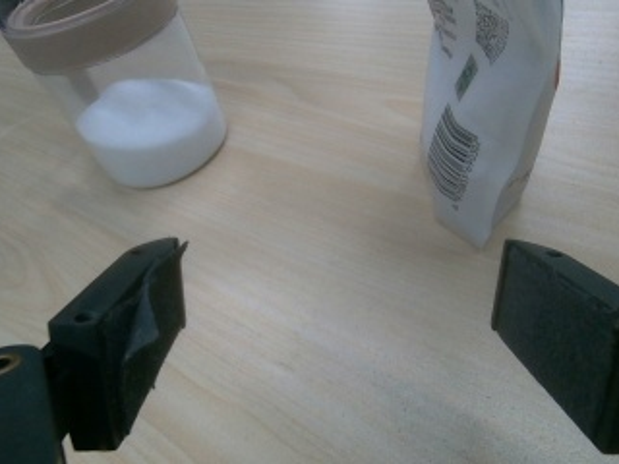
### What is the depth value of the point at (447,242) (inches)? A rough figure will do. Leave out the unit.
7

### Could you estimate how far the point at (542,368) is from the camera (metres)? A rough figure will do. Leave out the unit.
0.08

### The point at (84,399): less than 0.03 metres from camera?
no

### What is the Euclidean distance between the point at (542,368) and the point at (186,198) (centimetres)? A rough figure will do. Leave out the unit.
19

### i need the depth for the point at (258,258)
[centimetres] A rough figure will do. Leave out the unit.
19

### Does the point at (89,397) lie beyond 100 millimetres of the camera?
no

